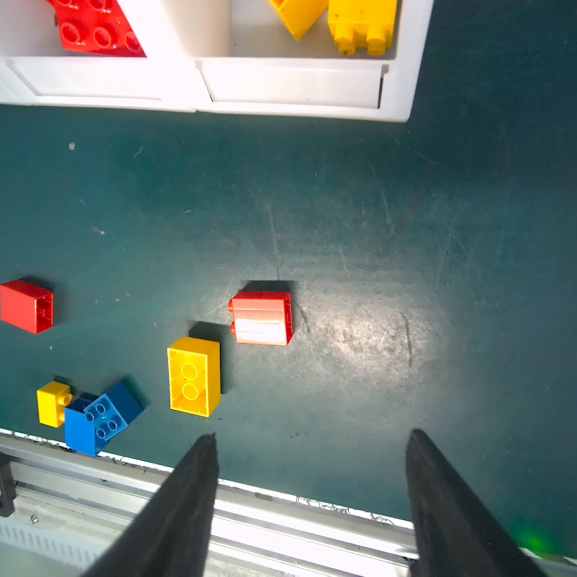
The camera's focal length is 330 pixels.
<question>My fingers need to get to the metal rail at 291,504. Left or right, up or down, forward or back, by how much each (cm)?</question>
<answer>0.8 centimeters to the left, 19.6 centimeters down and 9.7 centimeters forward</answer>
